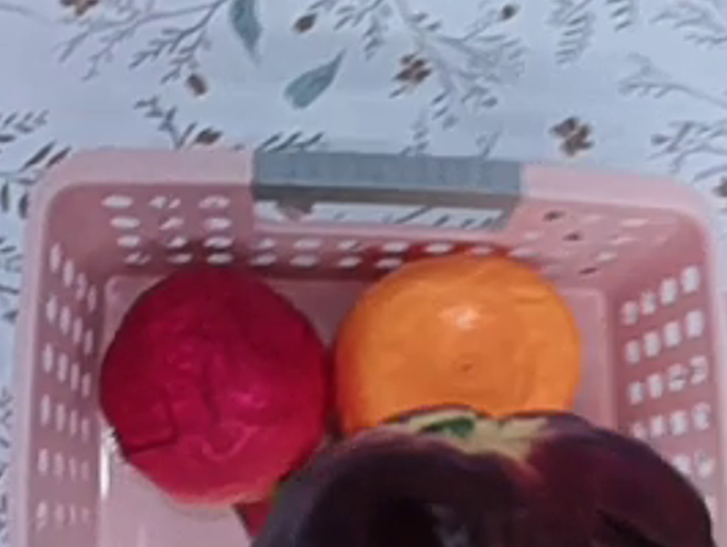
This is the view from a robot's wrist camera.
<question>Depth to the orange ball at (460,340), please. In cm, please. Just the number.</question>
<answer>28.6</answer>
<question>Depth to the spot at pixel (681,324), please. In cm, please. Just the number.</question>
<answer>28.7</answer>
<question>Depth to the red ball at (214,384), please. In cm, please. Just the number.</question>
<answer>26.3</answer>
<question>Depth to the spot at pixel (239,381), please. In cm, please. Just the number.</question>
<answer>26.4</answer>
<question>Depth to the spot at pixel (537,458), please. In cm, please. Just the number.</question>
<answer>8.4</answer>
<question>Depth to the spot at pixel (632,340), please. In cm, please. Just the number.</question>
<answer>32.3</answer>
